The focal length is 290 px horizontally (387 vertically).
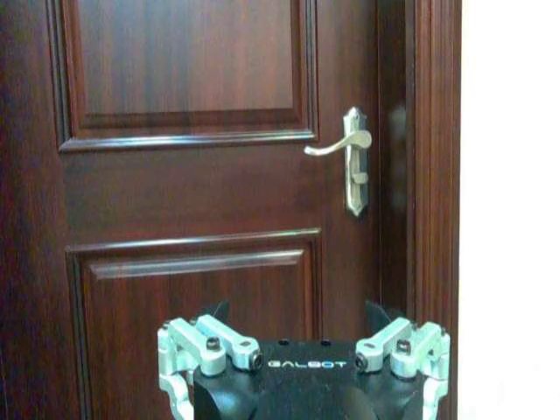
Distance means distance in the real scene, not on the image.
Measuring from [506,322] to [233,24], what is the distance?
606mm

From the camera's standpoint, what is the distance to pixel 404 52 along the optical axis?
1.473 feet

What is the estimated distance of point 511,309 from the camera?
47.2cm

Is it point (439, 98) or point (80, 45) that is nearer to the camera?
point (439, 98)

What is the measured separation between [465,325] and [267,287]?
0.343 metres

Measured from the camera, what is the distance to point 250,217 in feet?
1.737

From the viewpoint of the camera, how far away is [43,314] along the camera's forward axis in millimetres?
501

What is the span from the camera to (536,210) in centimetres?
46.3

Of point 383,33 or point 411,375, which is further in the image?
point 383,33

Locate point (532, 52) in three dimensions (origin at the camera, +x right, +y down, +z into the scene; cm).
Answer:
(38.6, -19.1, 44.4)

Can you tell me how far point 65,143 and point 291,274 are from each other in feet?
1.429

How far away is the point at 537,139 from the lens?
45.5 cm

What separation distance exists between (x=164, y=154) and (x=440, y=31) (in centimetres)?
47.2

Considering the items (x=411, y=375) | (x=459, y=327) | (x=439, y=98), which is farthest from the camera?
(x=459, y=327)

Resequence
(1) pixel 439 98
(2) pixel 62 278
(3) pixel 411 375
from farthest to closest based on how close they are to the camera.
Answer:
(2) pixel 62 278 > (1) pixel 439 98 > (3) pixel 411 375

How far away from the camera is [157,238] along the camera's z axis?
51.5cm

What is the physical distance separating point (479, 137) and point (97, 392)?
2.435 feet

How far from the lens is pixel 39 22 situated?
0.473 metres

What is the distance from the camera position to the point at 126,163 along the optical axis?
19.74 inches

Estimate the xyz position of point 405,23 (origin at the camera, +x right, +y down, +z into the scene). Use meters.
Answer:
(0.189, -0.226, 0.445)

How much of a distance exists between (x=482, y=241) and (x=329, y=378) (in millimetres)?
457

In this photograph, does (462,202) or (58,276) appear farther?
(58,276)

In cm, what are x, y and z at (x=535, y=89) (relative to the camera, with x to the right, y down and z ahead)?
(39.6, -14.8, 44.9)
